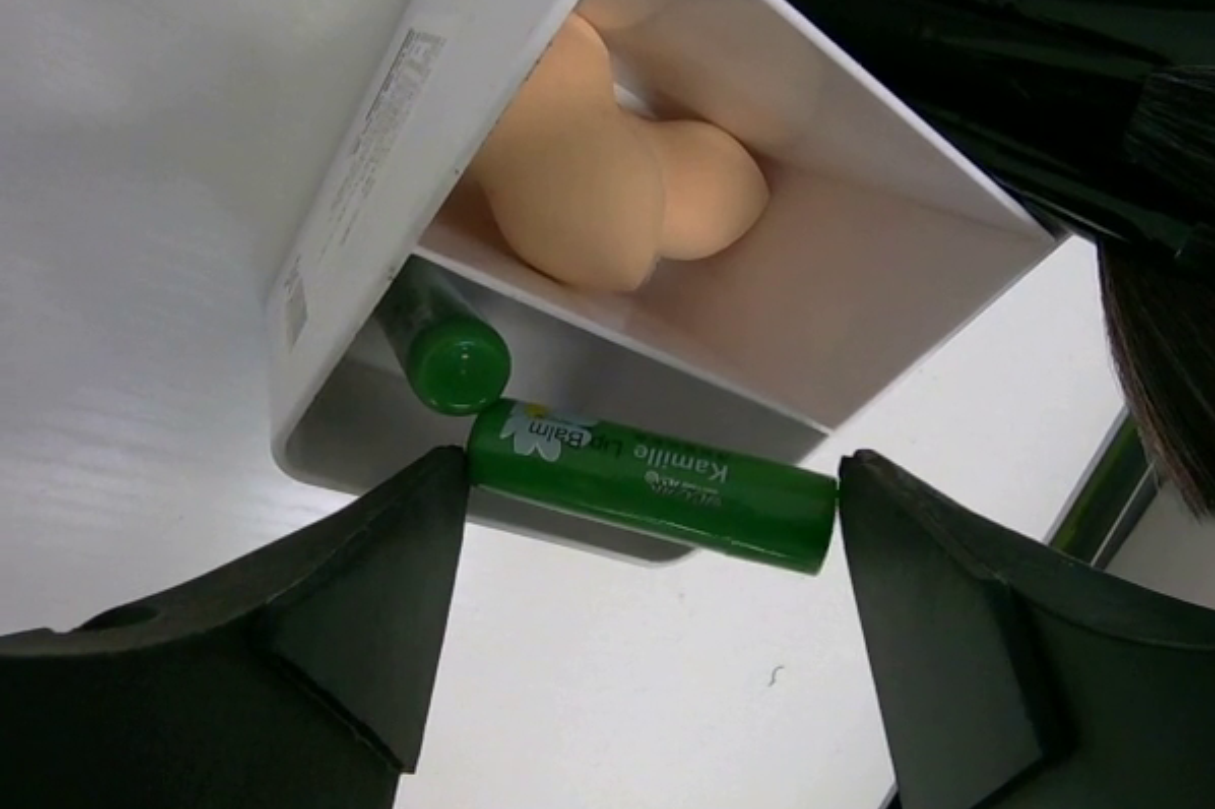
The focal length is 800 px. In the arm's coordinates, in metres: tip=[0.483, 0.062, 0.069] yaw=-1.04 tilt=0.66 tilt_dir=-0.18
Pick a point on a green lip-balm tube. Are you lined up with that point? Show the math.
Green lip-balm tube: at (671, 482)
Spot straight below the gripper: (649, 461)
Error right in the picture: about -0.003 m
Error up in the picture: about 0.004 m
Picture right, in the arm's axes = (cos(yaw), sin(yaw)) = (cos(-1.04), sin(-1.04)) = (0.506, -0.862)
Picture up, in the arm's axes = (-sin(yaw), cos(yaw)) = (0.862, 0.506)
Move = error right * picture right + error up * picture up = -0.003 * (0.506, -0.862) + 0.004 * (0.862, 0.506) = (0.002, 0.005) m
New position = tip + move = (0.483, 0.062) + (0.002, 0.005) = (0.485, 0.067) m
Length of the move = sqrt(0.002^2 + 0.005^2) = 0.005 m
Lined up (within 0.02 m)? 0.005 < 0.02, so yes
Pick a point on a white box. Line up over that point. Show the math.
White box: at (387, 153)
Spot straight below the gripper: (649, 461)
Error right in the picture: about -0.036 m
Error up in the picture: about 0.056 m
Picture right, in the arm's axes = (cos(yaw), sin(yaw)) = (cos(-1.04), sin(-1.04)) = (0.506, -0.862)
Picture up, in the arm's axes = (-sin(yaw), cos(yaw)) = (0.862, 0.506)
Move = error right * picture right + error up * picture up = -0.036 * (0.506, -0.862) + 0.056 * (0.862, 0.506) = (0.030, 0.059) m
New position = tip + move = (0.483, 0.062) + (0.030, 0.059) = (0.513, 0.121) m
Length of the move = sqrt(0.030^2 + 0.059^2) = 0.066 m
Lined up before moving (within 0.02 m)? 0.066 >= 0.02, so no
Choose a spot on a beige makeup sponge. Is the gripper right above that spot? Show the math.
Beige makeup sponge: at (610, 194)
Spot straight below the gripper: (649, 461)
Error right in the picture: about 0.000 m
Error up in the picture: about 0.048 m
Picture right, in the arm's axes = (cos(yaw), sin(yaw)) = (cos(-1.04), sin(-1.04)) = (0.506, -0.862)
Picture up, in the arm's axes = (-sin(yaw), cos(yaw)) = (0.862, 0.506)
Move = error right * picture right + error up * picture up = 0.000 * (0.506, -0.862) + 0.048 * (0.862, 0.506) = (0.041, 0.024) m
New position = tip + move = (0.483, 0.062) + (0.041, 0.024) = (0.524, 0.086) m
Length of the move = sqrt(0.041^2 + 0.024^2) = 0.048 m
Lined up (within 0.02 m)? 0.048 >= 0.02, so no
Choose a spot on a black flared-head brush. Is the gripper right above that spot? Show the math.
Black flared-head brush: at (1209, 336)
Spot straight below the gripper: (649, 461)
Error right in the picture: about 0.058 m
Error up in the picture: about 0.034 m
Picture right, in the arm's axes = (cos(yaw), sin(yaw)) = (cos(-1.04), sin(-1.04)) = (0.506, -0.862)
Picture up, in the arm's axes = (-sin(yaw), cos(yaw)) = (0.862, 0.506)
Move = error right * picture right + error up * picture up = 0.058 * (0.506, -0.862) + 0.034 * (0.862, 0.506) = (0.059, -0.033) m
New position = tip + move = (0.483, 0.062) + (0.059, -0.033) = (0.542, 0.029) m
Length of the move = sqrt(0.059^2 + (-0.033)^2) = 0.068 m
Lined up (within 0.02 m)? 0.068 >= 0.02, so no
